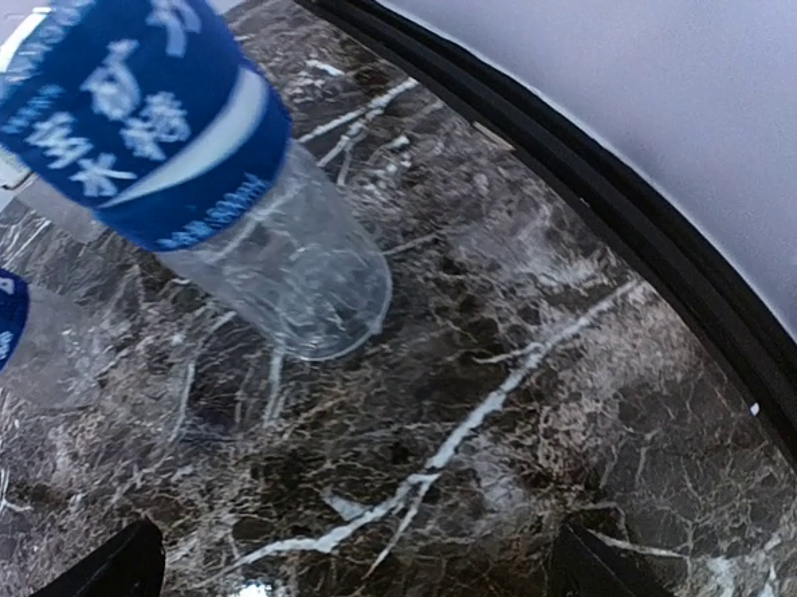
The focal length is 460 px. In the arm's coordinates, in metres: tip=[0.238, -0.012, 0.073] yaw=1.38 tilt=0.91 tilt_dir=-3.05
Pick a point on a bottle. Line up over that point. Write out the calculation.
Bottle: at (133, 101)
Where the gripper would land: (424, 537)
Gap right in the image: about -0.023 m
Gap up in the image: about 0.082 m
Image right, in the arm's axes = (cos(yaw), sin(yaw)) = (cos(1.38), sin(1.38)) = (0.190, 0.982)
Image up, in the arm's axes = (-sin(yaw), cos(yaw)) = (-0.982, 0.190)
Move = gap right * image right + gap up * image up = -0.023 * (0.190, 0.982) + 0.082 * (-0.982, 0.190) = (-0.085, -0.007) m
Target = tip + move = (0.238, -0.012) + (-0.085, -0.007) = (0.153, -0.019) m
Distance to move = sqrt((-0.085)^2 + (-0.007)^2) = 0.085 m
Lined up before the move (within 0.02 m)? 0.085 >= 0.02, so no
